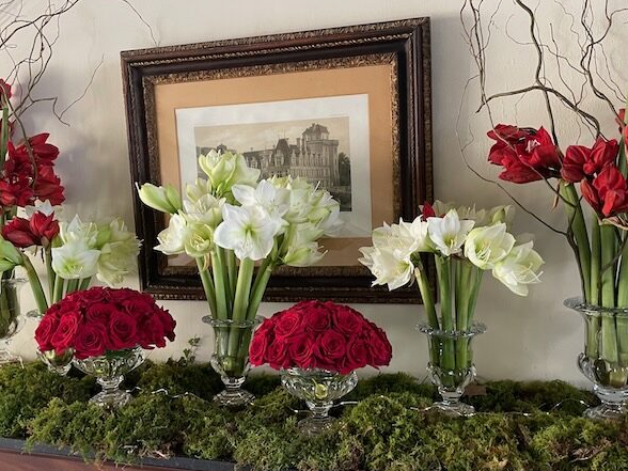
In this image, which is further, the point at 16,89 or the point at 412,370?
the point at 16,89

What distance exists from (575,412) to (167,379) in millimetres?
691

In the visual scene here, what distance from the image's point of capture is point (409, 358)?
3.84ft

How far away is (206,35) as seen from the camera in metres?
1.24

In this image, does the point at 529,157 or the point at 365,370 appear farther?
the point at 365,370

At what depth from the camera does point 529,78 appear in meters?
1.08

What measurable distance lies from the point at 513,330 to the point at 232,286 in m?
0.49

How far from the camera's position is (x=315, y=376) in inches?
36.3

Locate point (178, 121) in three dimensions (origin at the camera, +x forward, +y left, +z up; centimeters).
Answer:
(125, 26, 22)

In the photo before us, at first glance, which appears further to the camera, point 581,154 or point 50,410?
point 50,410

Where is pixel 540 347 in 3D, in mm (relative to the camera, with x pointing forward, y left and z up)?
(1096, -393, -194)

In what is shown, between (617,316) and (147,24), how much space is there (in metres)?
1.00

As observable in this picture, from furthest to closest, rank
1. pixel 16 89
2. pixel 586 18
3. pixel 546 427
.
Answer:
pixel 16 89 > pixel 586 18 > pixel 546 427

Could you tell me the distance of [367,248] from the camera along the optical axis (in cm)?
99

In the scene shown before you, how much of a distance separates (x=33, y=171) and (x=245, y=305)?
528mm

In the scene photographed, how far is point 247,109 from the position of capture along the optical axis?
1.21 meters

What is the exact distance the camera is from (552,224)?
1073mm

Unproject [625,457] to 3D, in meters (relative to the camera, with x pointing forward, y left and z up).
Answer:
(0.78, -0.39, -0.28)

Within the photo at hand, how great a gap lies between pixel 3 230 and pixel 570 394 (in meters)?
1.03

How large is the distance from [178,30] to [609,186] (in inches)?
33.3

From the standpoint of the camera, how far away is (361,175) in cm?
114

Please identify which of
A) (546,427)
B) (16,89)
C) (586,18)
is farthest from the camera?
(16,89)

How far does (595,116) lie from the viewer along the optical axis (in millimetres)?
1049
